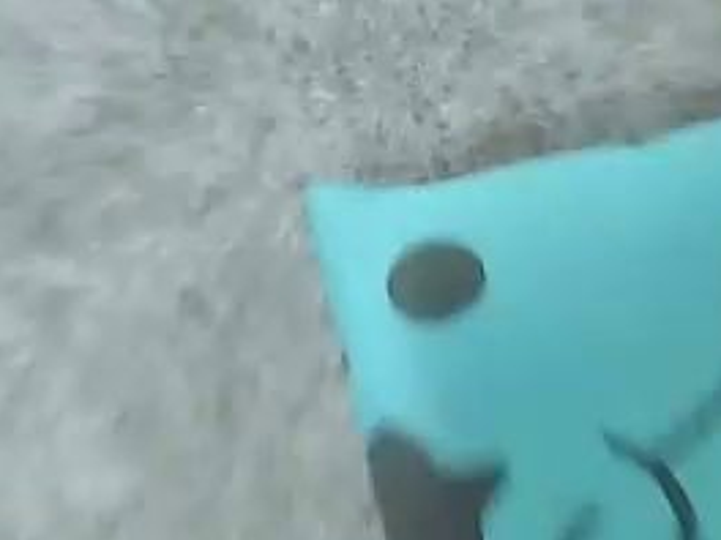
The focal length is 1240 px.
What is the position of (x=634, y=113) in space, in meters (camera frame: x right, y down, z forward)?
(0.034, -0.020, 0.155)

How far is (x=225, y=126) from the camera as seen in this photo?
0.16 metres

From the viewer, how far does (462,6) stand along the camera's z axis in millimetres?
158

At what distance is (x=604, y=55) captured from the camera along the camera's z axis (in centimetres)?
15.6

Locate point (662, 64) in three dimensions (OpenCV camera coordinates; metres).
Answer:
(0.038, -0.026, 0.156)

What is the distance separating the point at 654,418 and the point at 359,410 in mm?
36

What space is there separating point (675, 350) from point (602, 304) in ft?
0.03

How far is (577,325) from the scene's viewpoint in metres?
0.14

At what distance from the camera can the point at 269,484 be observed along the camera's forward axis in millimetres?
152

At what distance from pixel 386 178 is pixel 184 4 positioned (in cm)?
3.3

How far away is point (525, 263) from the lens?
0.494ft

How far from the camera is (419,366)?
15.2 centimetres

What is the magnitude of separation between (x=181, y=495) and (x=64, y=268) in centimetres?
3.1

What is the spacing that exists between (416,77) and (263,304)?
0.112ft

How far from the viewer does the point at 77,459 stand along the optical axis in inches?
6.05

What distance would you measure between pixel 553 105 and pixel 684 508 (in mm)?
53

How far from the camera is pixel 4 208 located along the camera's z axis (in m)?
0.16

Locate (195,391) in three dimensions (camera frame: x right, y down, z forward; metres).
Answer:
(-0.020, 0.015, 0.154)
